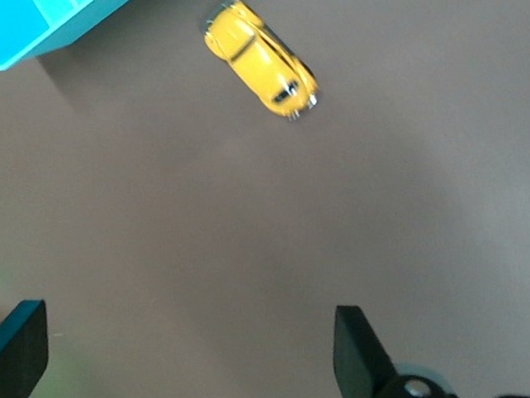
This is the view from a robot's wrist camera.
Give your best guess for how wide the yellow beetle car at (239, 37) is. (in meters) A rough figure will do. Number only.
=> 0.04
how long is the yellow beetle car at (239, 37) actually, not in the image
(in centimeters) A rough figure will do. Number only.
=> 12
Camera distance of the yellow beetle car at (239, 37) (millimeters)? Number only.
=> 408
